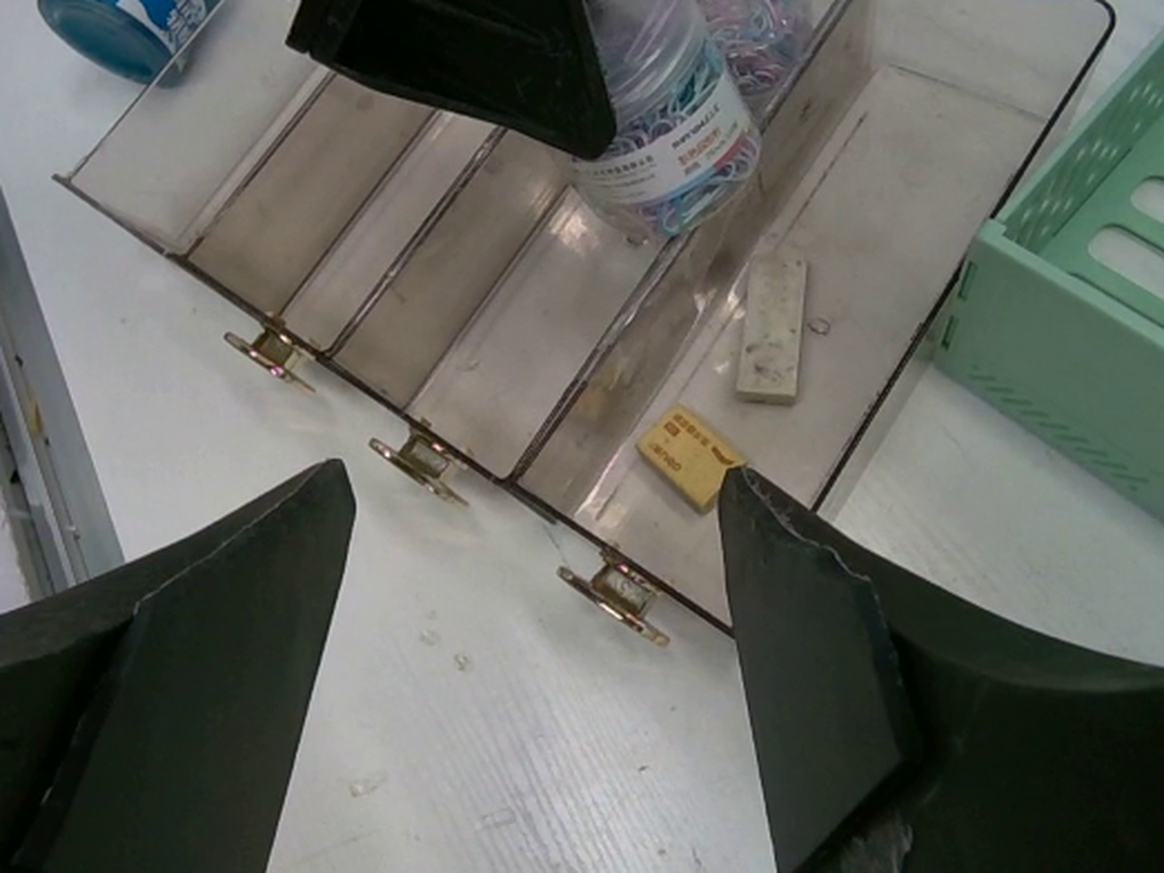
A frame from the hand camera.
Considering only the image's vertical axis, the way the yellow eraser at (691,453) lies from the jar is down.
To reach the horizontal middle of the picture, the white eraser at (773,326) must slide left.
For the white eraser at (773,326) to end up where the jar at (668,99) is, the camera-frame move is 0.044 metres to the left, 0.057 metres up and 0.066 metres back.
